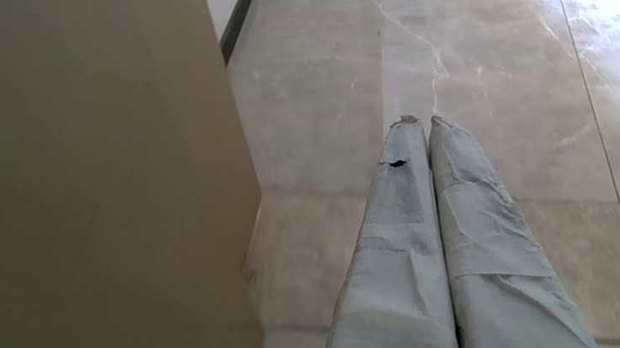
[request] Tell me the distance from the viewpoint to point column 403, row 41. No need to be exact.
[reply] Approximately 48 in.
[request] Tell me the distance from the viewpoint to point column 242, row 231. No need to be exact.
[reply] Approximately 31 in.
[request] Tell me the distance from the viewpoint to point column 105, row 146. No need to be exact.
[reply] Approximately 16 in.
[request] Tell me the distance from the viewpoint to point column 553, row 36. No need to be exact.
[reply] Approximately 47 in.
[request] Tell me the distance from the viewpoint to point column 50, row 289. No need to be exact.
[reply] Approximately 13 in.
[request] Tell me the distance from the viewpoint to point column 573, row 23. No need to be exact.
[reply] Approximately 48 in.
